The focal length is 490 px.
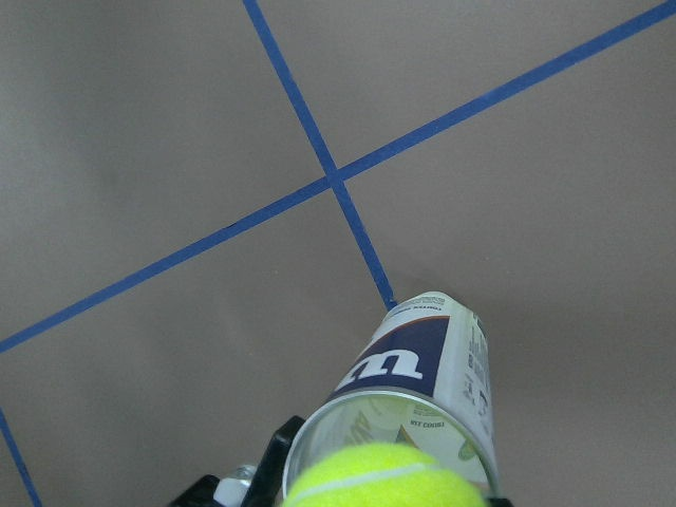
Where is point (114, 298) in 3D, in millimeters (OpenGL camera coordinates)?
(-197, -41, -428)

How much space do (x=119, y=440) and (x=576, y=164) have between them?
0.44 meters

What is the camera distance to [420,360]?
0.21 metres

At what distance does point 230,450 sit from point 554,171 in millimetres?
340

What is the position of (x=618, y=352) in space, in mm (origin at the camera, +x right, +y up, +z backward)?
(197, -71, -341)

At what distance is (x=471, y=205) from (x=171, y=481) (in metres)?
0.35

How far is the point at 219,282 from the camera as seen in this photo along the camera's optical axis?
1.328 feet

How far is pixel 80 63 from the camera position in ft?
1.36

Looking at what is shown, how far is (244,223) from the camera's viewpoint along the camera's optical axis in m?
0.40

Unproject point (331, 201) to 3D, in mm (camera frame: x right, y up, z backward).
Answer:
(-5, 39, -378)

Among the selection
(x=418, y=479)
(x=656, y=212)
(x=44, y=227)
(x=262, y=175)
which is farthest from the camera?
(x=44, y=227)

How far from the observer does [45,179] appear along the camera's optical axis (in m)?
0.43

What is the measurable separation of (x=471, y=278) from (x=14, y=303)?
0.41 m

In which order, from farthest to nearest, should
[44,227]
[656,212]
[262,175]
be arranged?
[44,227] > [262,175] > [656,212]

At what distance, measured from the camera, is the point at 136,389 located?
43.2 cm

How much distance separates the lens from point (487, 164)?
1.147 feet

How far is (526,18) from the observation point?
0.34 metres

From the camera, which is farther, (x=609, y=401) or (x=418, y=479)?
(x=609, y=401)

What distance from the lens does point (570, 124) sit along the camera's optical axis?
33.5 centimetres

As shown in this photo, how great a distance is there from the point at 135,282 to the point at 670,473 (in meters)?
0.44

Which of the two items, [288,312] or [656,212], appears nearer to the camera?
[656,212]

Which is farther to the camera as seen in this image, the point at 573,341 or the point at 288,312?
the point at 288,312

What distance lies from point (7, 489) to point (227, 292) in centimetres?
31.4
